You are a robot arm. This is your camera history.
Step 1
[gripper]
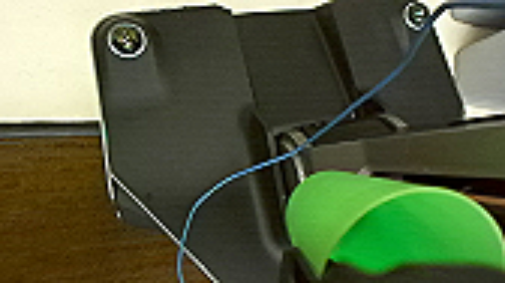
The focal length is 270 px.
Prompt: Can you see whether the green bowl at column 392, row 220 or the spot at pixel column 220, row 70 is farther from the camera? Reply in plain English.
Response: Of the green bowl at column 392, row 220 and the spot at pixel column 220, row 70, the one with the larger depth is the spot at pixel column 220, row 70.

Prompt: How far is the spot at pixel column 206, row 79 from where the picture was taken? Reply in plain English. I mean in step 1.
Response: The estimated depth of the spot at pixel column 206, row 79 from the camera is 0.422 m.

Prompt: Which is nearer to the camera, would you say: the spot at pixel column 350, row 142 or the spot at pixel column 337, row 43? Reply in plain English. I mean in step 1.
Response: Weighing the spot at pixel column 350, row 142 against the spot at pixel column 337, row 43 for camera distance, the nearer is the spot at pixel column 350, row 142.

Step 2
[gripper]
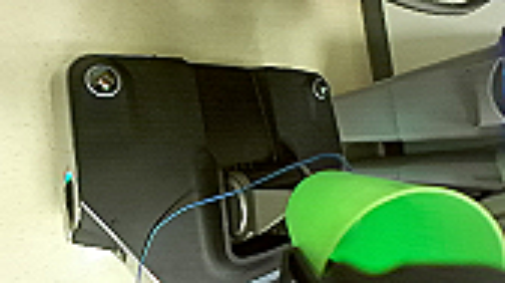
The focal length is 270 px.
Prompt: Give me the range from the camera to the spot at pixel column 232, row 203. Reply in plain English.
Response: The camera is separated from the spot at pixel column 232, row 203 by 0.479 m.

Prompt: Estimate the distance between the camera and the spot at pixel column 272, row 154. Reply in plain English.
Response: The range from the camera to the spot at pixel column 272, row 154 is 0.657 m.

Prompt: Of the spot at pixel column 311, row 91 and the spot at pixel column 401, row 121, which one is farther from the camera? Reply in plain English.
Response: Between the spot at pixel column 401, row 121 and the spot at pixel column 311, row 91, the one lying at greater depth is the spot at pixel column 401, row 121.

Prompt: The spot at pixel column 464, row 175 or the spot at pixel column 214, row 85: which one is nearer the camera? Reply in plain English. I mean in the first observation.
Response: From the camera's viewpoint, the closer of the spot at pixel column 464, row 175 and the spot at pixel column 214, row 85 is the spot at pixel column 464, row 175.

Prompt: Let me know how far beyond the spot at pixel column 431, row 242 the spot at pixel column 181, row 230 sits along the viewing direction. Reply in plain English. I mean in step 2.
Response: Along the optical axis, the spot at pixel column 181, row 230 lies beyond the spot at pixel column 431, row 242 by 0.324 m.

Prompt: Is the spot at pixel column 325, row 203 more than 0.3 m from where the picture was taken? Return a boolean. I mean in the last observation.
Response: false

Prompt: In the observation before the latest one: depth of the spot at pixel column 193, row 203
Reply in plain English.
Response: The distance between the lens and the spot at pixel column 193, row 203 is 0.380 m.

